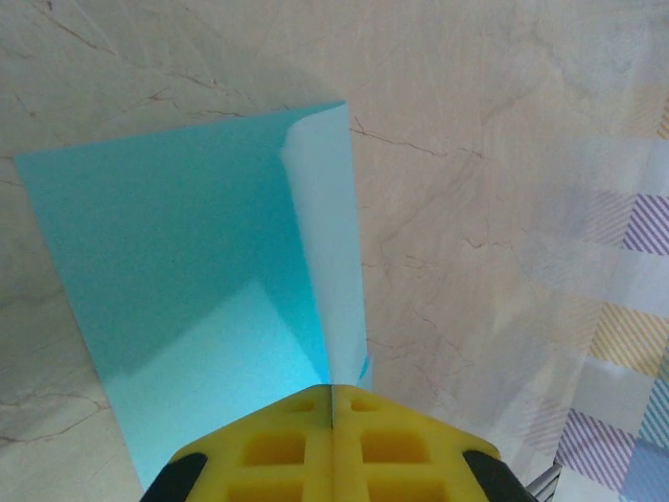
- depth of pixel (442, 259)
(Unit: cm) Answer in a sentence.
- It's roughly 21.5 centimeters from the lens.
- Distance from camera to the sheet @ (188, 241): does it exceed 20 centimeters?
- No.
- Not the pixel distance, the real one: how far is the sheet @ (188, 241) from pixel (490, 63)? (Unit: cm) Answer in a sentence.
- I'd say 17.9 centimeters.
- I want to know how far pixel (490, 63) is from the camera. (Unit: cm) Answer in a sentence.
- It's roughly 20.5 centimeters from the lens.
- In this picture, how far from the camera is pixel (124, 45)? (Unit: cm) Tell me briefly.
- About 9.1 centimeters.
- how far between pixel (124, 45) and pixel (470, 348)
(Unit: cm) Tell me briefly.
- approx 25.3 centimeters
